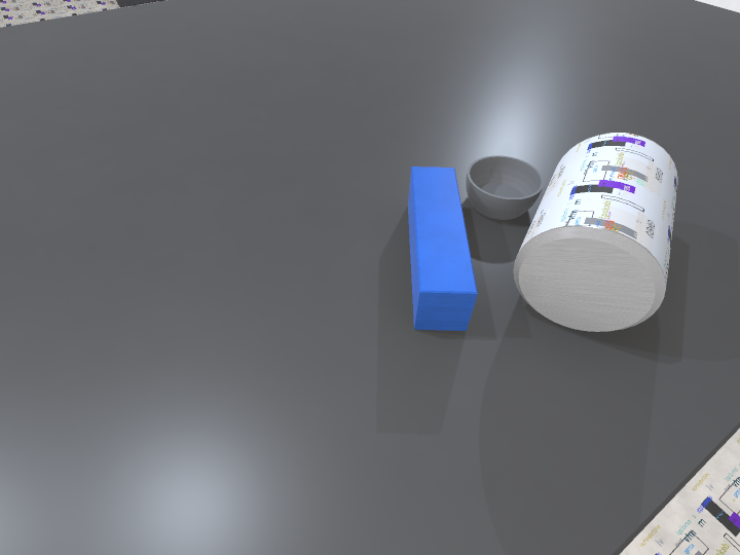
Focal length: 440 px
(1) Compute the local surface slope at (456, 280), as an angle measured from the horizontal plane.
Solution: About 0 degrees
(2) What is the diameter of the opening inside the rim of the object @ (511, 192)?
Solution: About 52 millimetres
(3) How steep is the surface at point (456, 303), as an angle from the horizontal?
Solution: About 90 degrees
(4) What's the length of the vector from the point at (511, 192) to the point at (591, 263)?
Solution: About 138 millimetres
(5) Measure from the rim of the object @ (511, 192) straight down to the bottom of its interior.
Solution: About 21 millimetres
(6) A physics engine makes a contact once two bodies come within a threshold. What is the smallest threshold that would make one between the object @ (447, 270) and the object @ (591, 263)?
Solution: About 24 millimetres
